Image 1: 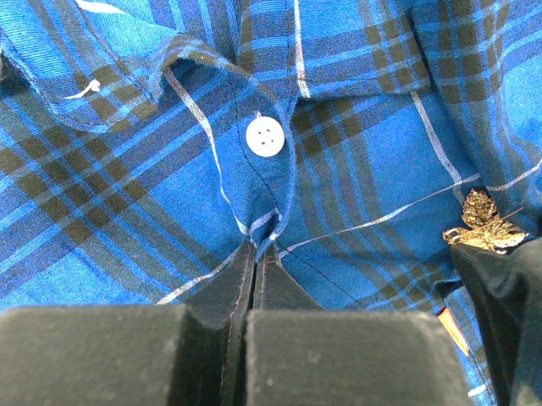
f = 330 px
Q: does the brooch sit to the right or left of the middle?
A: right
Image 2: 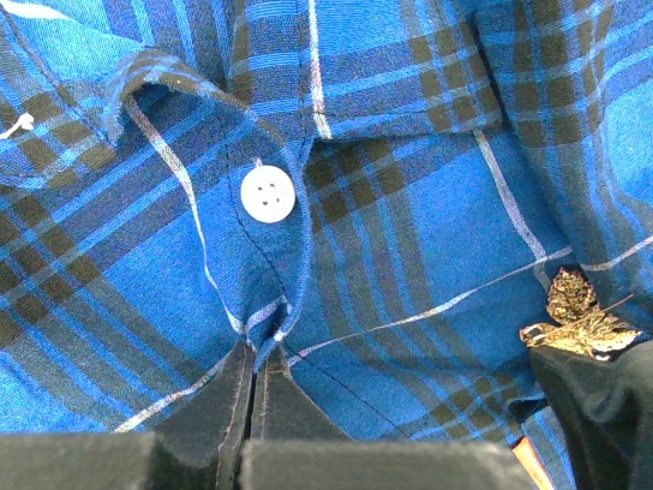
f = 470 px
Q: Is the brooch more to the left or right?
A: right
